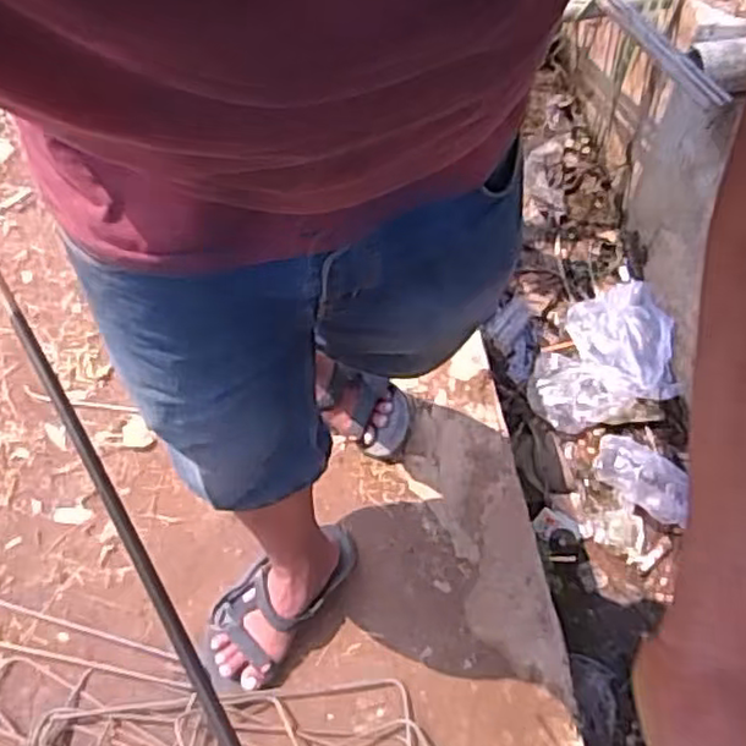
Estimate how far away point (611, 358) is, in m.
1.720
